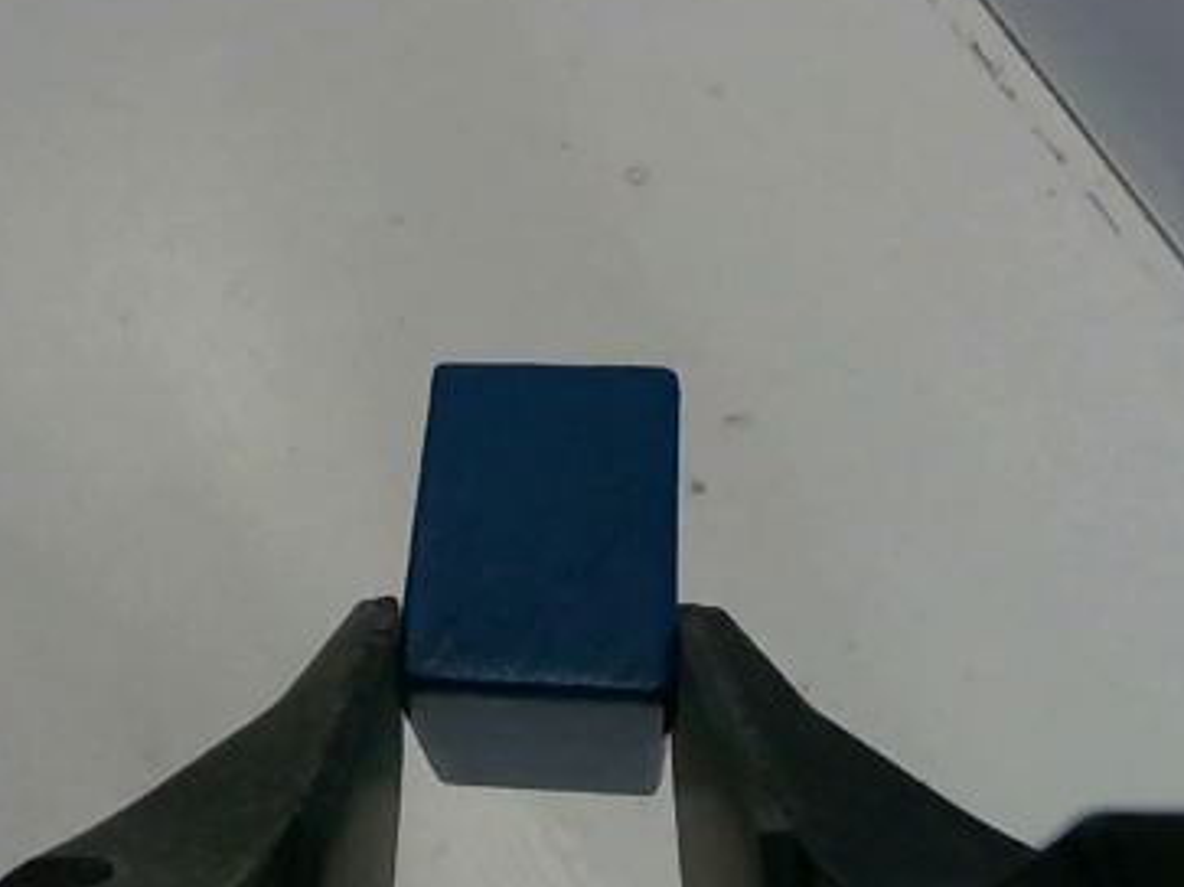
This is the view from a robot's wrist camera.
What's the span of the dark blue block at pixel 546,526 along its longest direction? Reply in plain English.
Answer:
The maximum extent of the dark blue block at pixel 546,526 is roughly 5.1 cm.
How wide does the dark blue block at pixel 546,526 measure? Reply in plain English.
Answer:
The real width of the dark blue block at pixel 546,526 is roughly 2.9 cm.
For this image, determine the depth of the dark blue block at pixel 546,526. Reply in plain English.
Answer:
The dark blue block at pixel 546,526 lies at roughly 14.1 cm from the camera.
